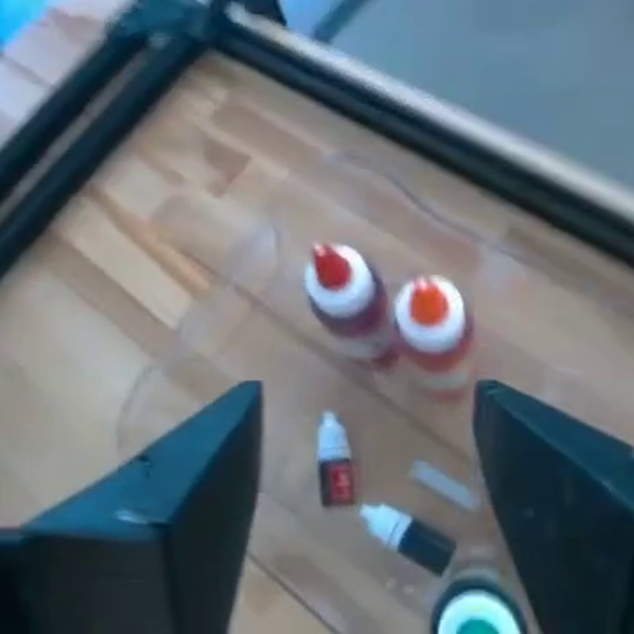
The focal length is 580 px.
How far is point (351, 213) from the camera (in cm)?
36.6
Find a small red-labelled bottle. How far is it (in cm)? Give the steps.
Location: (347, 293)
Endpoints: (318, 317), (386, 294)
Size in the image = sqrt((386 - 318)^2 + (317 - 294)^2) = 72 px
True size ≈ 3.3 cm
Distance from the camera = focal length * true size / size in the image = 580 * 3.3 / 72 = 26.6 cm
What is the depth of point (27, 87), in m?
0.481
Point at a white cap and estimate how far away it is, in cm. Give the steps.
Location: (331, 430)
Endpoints: (333, 412), (333, 458)
Size in the image = 458 - 412 = 46 px
True size ≈ 2.5 cm
Distance from the camera = focal length * true size / size in the image = 580 * 2.5 / 46 = 31.5 cm
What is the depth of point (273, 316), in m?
0.355
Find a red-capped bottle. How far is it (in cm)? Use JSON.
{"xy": [432, 319], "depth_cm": 22.5}
